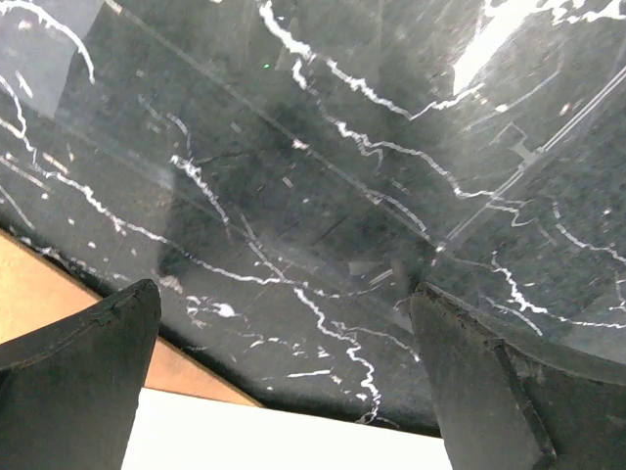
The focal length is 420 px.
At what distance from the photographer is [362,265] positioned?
14.8 cm

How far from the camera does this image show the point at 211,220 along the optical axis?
0.140 metres

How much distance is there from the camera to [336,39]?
0.115 meters

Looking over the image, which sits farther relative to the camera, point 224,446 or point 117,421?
point 224,446

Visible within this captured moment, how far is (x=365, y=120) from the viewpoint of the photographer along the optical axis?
4.93 inches

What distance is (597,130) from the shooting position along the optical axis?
127 mm

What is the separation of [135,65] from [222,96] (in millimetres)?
26

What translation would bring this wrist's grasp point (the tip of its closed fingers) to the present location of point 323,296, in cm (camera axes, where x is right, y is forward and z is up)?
(1.4, 0.5, -0.3)

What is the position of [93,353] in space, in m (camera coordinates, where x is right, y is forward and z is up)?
(-0.052, 0.097, -0.028)

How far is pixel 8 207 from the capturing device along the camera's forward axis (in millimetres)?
138

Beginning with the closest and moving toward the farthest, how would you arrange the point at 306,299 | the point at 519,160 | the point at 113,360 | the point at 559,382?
1. the point at 559,382
2. the point at 113,360
3. the point at 519,160
4. the point at 306,299

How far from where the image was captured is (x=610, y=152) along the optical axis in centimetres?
13.0

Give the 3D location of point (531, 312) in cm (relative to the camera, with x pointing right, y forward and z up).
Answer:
(8.0, 15.8, -2.8)

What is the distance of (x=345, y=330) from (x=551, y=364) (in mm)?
90

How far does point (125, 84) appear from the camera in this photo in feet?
0.393

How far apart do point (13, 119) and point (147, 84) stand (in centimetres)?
4.5

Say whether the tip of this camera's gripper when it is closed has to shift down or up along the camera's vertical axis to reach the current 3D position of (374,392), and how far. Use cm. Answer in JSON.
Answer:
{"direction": "down", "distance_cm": 4.6}

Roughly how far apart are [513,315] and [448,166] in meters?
0.065

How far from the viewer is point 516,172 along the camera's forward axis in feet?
0.436

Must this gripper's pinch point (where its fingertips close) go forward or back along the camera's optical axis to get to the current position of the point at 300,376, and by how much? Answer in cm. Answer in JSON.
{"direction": "forward", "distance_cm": 2.4}

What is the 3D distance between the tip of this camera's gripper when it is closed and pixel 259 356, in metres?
0.037

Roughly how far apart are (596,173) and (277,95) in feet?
0.328

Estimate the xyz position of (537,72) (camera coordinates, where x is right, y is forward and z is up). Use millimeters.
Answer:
(62, 120, 45)

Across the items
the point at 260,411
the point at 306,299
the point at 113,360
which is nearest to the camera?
the point at 113,360

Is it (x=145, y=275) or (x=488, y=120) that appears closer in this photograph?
(x=488, y=120)

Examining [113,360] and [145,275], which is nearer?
[113,360]
